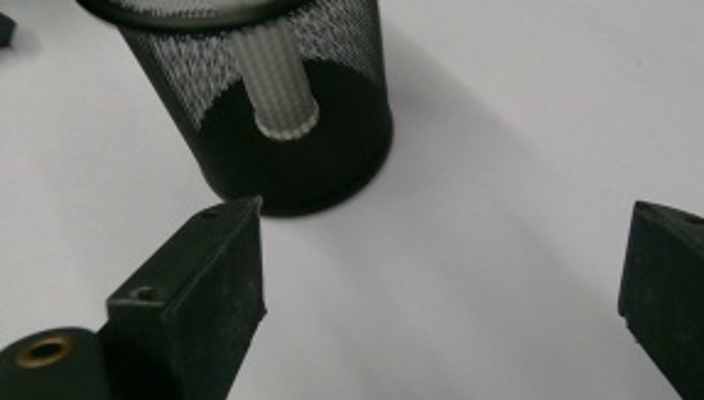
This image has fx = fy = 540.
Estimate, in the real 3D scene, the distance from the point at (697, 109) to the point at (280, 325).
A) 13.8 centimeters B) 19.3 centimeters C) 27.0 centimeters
B
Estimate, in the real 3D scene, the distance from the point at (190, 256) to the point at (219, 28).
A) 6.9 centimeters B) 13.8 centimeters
A
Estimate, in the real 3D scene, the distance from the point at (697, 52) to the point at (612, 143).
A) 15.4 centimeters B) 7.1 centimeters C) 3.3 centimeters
B
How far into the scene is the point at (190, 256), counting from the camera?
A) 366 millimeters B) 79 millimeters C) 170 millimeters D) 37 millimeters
B
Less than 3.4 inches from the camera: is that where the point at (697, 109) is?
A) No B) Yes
A
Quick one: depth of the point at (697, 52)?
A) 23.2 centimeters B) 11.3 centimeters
A
